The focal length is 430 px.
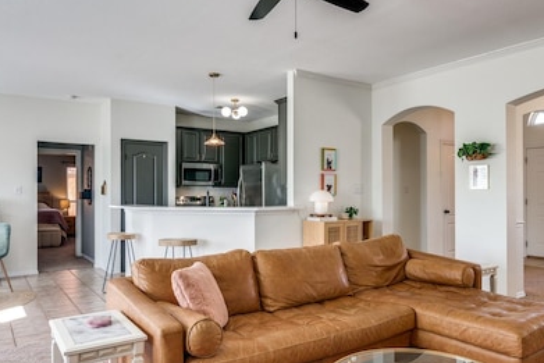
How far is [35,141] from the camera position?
7.02m

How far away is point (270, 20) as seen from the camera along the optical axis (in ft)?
12.3

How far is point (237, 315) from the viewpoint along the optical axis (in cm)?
289

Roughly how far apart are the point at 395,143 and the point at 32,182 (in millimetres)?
5858

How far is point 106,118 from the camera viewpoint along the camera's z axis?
7201mm

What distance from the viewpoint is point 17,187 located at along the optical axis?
687 cm

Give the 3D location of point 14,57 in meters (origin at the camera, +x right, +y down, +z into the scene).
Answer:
(-2.83, -1.37, 4.98)

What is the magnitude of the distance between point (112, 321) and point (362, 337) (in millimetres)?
1457

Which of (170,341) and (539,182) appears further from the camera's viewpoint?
(539,182)

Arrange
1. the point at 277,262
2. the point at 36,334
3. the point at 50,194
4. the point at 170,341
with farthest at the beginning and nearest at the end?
1. the point at 50,194
2. the point at 36,334
3. the point at 277,262
4. the point at 170,341

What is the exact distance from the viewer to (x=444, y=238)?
6.95m

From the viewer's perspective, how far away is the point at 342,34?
407 cm

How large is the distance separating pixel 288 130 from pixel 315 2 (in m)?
2.22

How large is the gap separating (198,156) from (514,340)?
657 cm

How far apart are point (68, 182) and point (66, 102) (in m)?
6.06

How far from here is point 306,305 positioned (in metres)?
3.11

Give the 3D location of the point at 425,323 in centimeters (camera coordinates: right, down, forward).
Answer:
(106, 98, 284)

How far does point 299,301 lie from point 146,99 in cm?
514

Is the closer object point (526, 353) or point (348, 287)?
point (526, 353)

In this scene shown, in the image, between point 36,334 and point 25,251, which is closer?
point 36,334

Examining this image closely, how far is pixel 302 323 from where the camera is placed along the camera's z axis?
104 inches

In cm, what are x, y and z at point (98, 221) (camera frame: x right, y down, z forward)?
(-294, 69, 750)

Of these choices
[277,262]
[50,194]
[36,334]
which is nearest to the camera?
[277,262]
